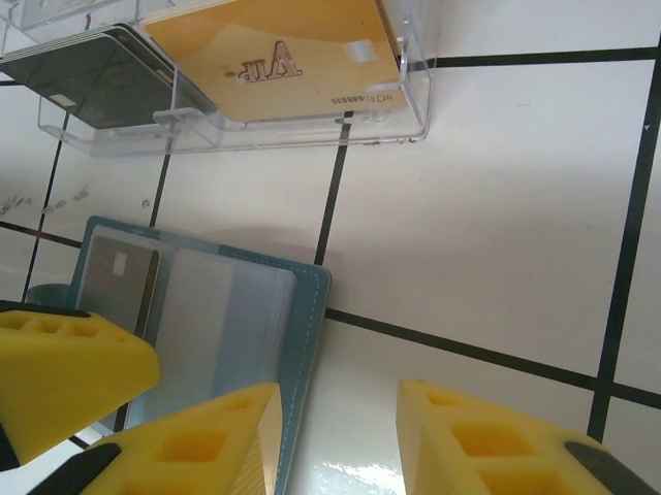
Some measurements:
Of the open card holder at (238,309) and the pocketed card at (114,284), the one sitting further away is the pocketed card.
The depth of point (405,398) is 8.1 centimetres.
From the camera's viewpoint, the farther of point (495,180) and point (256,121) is point (256,121).
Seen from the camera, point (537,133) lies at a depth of 13.2 centimetres.
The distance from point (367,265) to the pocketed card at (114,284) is 12.8 centimetres.
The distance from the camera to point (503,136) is 13.6 centimetres.
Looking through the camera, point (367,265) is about 15.3 centimetres away.
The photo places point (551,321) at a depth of 12.4 centimetres.
